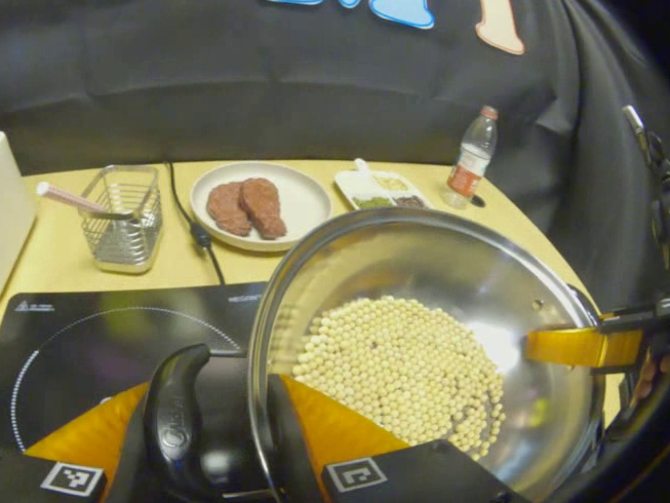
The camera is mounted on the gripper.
Q1. Find the black induction cooktop. Give the pixel, then the depth in inches.
A1. 87,348, 8.2 inches

Q2. Point to the steel pot, then give the depth in inches.
A2. 425,348, 9.6 inches

Q3. The surface at 288,78: more than 30 inches from the lens or not? Write 1 for yes and 0 for no.
A3. 0

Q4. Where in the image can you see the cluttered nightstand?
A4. There isn't a cluttered nightstand in this view.

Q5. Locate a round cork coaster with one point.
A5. I don't see the round cork coaster anywhere in the frame.

